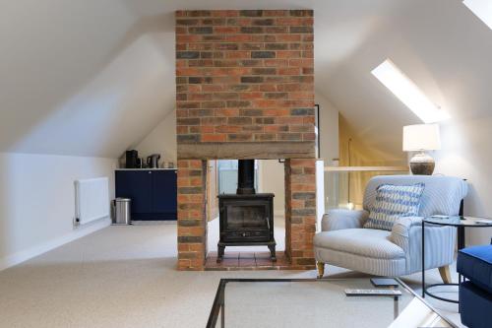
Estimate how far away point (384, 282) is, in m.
2.439
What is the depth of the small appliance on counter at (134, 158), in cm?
774.2
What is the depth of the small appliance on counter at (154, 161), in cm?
768.9
